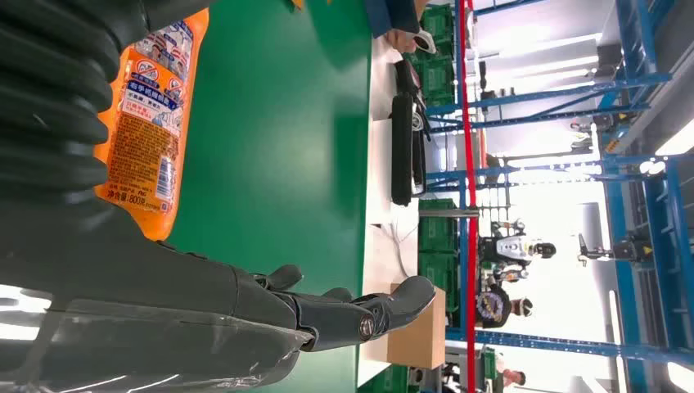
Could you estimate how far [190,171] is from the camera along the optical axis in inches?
14.94
